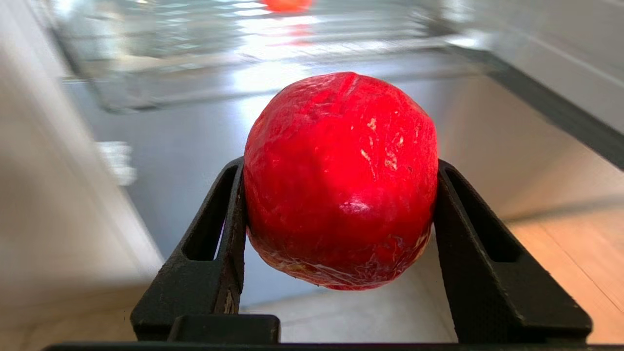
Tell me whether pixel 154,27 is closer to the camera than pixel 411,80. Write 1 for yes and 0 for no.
1
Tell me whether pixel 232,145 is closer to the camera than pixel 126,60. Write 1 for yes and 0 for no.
0
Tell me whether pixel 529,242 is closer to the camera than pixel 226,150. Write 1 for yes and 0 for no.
0
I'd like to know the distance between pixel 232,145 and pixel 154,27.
about 7.5 inches
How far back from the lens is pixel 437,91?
about 22.1 inches
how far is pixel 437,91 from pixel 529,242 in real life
about 32.6 inches
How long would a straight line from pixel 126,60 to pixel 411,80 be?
about 16.8 inches
